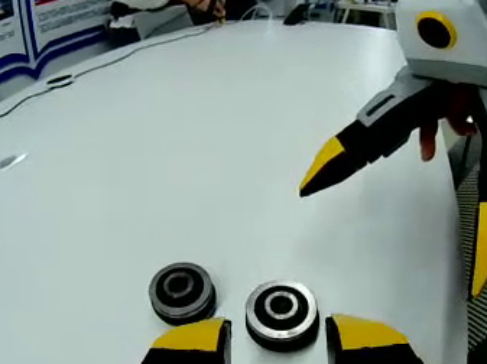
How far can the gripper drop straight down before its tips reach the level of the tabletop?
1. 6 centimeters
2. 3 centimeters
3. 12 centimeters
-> 1
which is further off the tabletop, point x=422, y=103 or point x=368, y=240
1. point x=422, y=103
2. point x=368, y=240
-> 1
